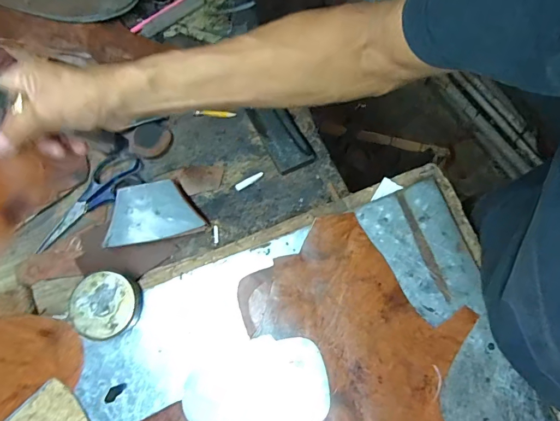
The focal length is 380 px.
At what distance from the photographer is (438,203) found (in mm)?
468

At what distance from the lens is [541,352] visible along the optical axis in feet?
1.140

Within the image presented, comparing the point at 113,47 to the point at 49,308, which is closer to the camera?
the point at 49,308

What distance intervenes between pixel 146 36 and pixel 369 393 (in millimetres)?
616

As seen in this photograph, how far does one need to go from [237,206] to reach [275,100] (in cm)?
19.1

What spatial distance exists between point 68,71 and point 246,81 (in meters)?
0.149

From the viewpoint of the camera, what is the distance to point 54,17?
23.58 inches

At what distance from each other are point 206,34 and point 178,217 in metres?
0.321

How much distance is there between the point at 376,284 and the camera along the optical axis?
17.71 inches

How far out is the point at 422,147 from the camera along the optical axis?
149.0 centimetres

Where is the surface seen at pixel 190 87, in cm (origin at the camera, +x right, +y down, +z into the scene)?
(-8.1, -11.1, 34.4)

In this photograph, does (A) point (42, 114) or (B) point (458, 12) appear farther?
(A) point (42, 114)

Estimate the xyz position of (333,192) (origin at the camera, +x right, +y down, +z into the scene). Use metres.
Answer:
(0.073, -0.024, 0.521)

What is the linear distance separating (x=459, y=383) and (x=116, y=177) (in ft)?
1.613

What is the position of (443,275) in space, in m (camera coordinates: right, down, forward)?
(0.193, 0.077, 0.451)

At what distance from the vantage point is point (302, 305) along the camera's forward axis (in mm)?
448

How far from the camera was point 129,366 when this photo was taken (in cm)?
44.8

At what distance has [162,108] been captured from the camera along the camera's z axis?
1.155 ft

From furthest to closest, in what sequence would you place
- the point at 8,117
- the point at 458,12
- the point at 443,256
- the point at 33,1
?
the point at 33,1 > the point at 443,256 > the point at 8,117 > the point at 458,12

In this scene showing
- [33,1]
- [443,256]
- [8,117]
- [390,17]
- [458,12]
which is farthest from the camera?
[33,1]

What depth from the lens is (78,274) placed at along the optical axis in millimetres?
497

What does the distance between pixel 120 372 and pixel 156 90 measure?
321 millimetres

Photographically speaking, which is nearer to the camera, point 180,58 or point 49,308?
point 180,58
